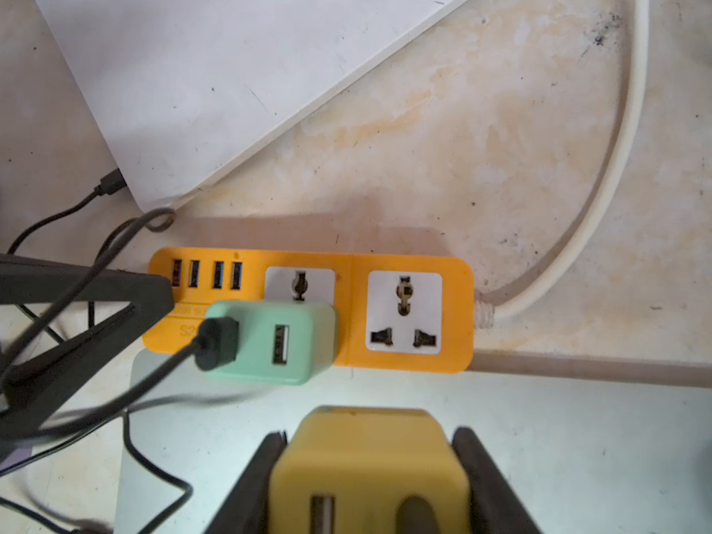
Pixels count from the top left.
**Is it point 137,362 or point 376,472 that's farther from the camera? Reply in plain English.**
Comparing point 376,472 and point 137,362, the more distant object is point 137,362.

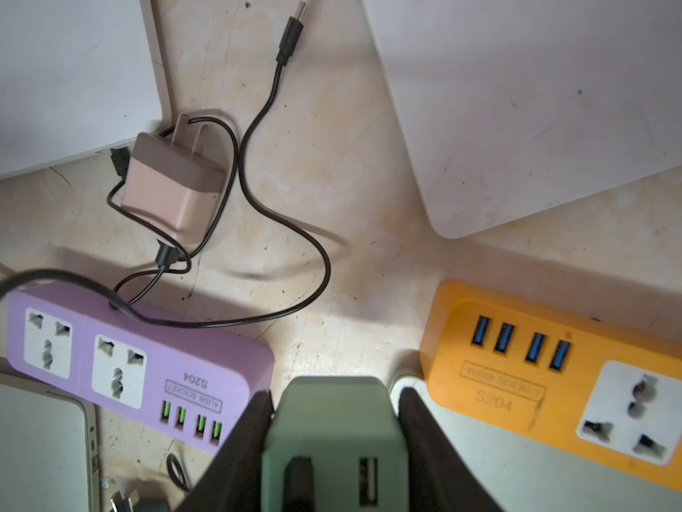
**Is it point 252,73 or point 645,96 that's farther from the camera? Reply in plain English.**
Comparing point 645,96 and point 252,73, the more distant object is point 252,73.

